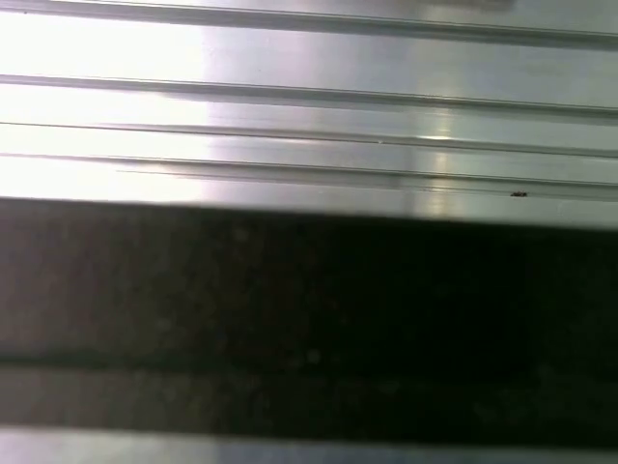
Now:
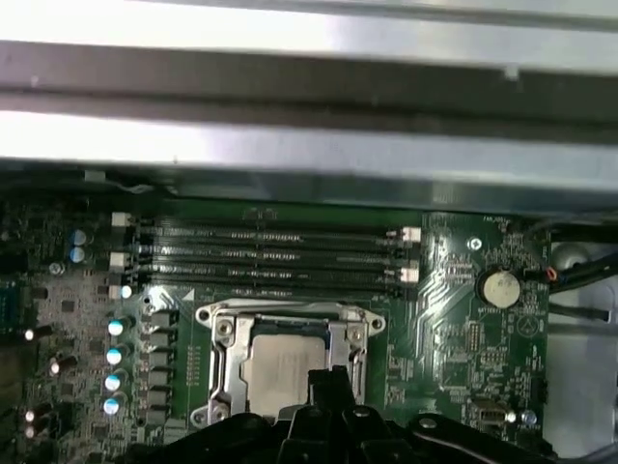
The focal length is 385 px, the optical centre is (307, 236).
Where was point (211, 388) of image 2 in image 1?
out of view
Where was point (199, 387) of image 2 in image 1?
out of view
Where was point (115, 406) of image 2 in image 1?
out of view
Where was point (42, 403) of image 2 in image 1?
out of view
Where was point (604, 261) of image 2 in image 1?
out of view
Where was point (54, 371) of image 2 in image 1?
out of view
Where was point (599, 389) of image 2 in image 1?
out of view
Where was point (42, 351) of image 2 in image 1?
out of view
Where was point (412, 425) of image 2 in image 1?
on the gripper
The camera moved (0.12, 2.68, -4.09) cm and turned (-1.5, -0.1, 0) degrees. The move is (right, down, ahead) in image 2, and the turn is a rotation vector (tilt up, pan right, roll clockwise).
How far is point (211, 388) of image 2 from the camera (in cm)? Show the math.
Match in image 1: out of view, so can't triangulate
Estimated depth ≈ 20.3 cm
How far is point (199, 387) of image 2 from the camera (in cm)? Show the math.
Match in image 1: out of view, so can't triangulate
Estimated depth ≈ 20.7 cm
